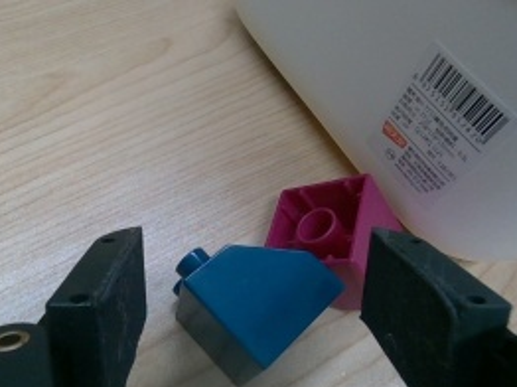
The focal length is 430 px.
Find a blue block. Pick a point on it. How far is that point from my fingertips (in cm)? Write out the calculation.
Where the fingertips would meet: at (249, 265), depth ~ 11.4 cm
Blue block: at (255, 291), depth ~ 10.6 cm
Forward = object depth - fingertip depth = 10.6 - 11.4 = -0.8 cm
Right of the fingertips ~ 0.1 cm
Down from the fingertips ~ 0.6 cm
Distance = sqrt(forward**2 + right**2 + down**2) = sqrt((-0.8)**2 + 0.1**2 + 0.6**2) = 1.0 cm
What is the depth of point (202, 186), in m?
0.15
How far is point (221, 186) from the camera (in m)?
0.15
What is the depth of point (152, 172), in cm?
15.4
